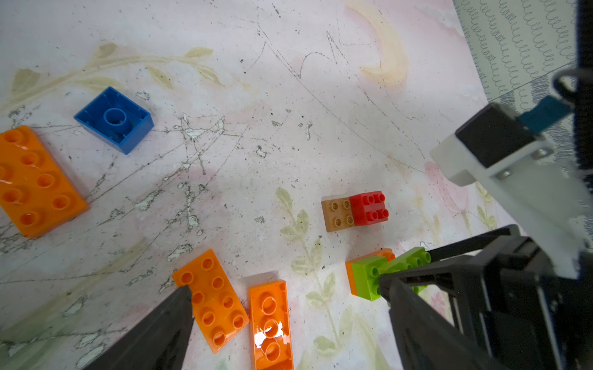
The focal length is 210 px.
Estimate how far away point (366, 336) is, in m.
0.218
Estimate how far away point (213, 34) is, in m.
0.223
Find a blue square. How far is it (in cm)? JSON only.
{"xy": [112, 117], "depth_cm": 15.3}
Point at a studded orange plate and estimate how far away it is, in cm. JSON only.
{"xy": [221, 318], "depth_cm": 15.8}
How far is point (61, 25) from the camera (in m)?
0.167
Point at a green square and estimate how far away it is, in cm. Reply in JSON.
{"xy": [365, 267], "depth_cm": 20.3}
